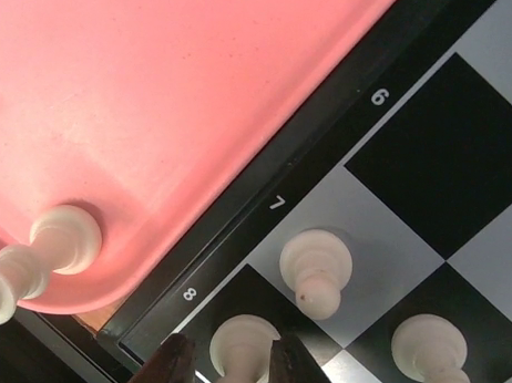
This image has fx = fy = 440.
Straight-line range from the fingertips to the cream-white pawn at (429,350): 4.1 cm.
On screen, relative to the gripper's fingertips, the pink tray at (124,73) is higher.
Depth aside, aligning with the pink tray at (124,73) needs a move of 2.9 cm to the left and 5.4 cm up.
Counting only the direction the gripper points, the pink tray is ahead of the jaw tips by 4.3 cm.
